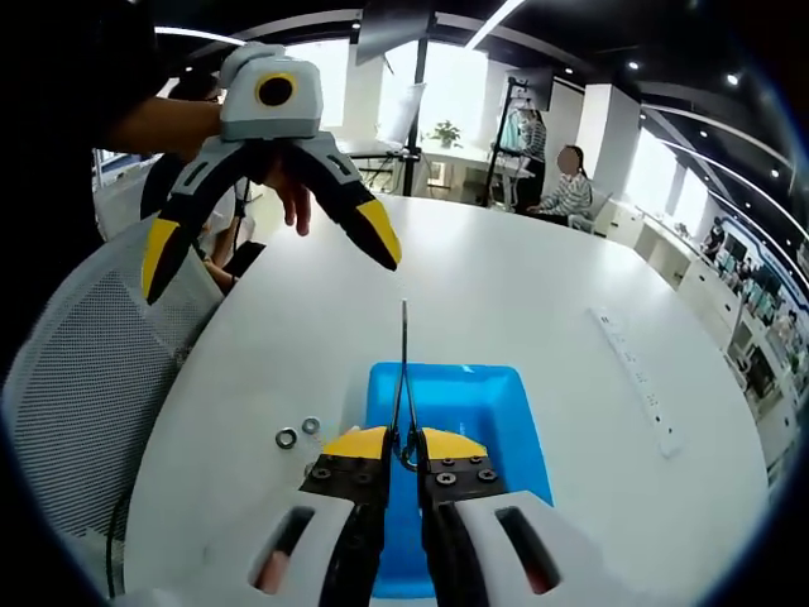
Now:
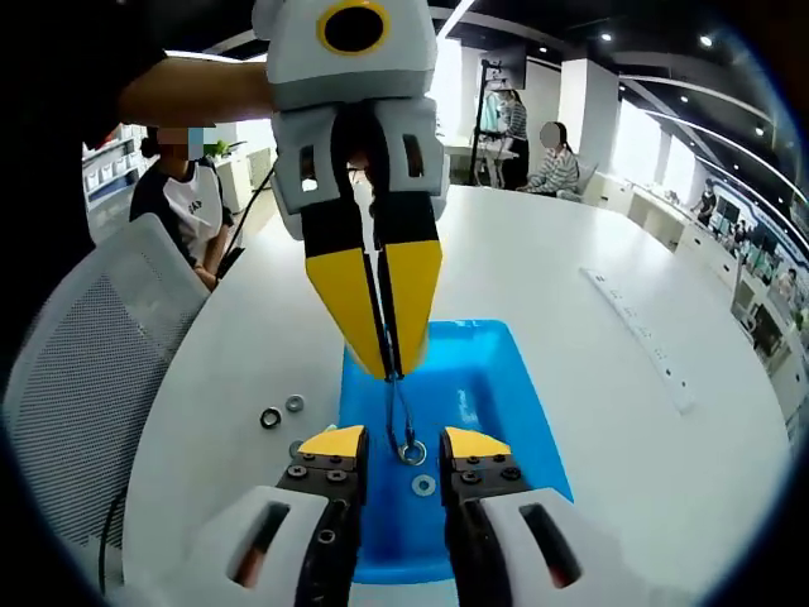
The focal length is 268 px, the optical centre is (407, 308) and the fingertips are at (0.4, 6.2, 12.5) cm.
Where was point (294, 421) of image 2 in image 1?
[310, 443]
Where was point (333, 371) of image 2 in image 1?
[353, 391]
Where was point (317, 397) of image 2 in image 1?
[334, 420]
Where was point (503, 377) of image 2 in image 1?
[507, 415]
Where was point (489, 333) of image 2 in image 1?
[498, 377]
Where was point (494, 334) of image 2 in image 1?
[503, 378]
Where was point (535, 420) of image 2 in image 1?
[532, 453]
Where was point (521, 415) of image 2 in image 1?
[520, 449]
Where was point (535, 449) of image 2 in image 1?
[528, 478]
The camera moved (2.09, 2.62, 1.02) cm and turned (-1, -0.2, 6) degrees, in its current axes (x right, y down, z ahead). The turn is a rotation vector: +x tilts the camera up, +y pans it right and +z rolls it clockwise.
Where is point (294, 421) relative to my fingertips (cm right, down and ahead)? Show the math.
Match in image 1: (310, 443)
Lens distortion: too large to triangulate
Depth by eye: about 18.3 cm
Right of the camera: about -8.8 cm
Down from the camera: about 8.8 cm
From the fingertips = (right, down, depth) - fingertips = (-8.8, 8.8, 18.3) - (0.4, 6.2, 12.5) = (-9.2, 2.6, 5.8) cm
Would closing now pinch that exact spot? no
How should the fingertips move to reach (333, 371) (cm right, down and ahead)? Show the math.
Match in image 1: (353, 391)
Lens distortion: too large to triangulate
Depth by eye: about 22.3 cm
Right of the camera: about -6.5 cm
Down from the camera: about 5.5 cm
From the fingertips = (right, down, depth) - fingertips = (-6.5, 5.5, 22.3) - (0.4, 6.2, 12.5) = (-6.9, -0.7, 9.8) cm
Would closing now pinch that exact spot? no
